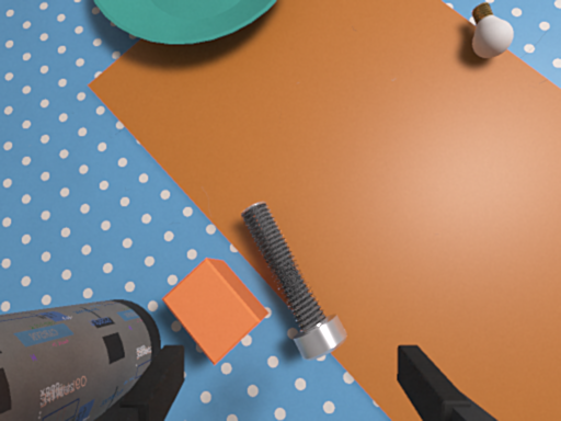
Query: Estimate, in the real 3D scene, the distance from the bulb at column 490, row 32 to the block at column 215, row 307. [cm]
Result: 25.7
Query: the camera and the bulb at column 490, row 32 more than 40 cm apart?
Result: No.
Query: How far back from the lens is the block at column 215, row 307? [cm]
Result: 18.7
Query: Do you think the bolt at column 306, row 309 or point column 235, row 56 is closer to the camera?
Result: bolt at column 306, row 309
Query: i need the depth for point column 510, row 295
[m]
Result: 0.213
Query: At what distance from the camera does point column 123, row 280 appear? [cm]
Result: 23.9
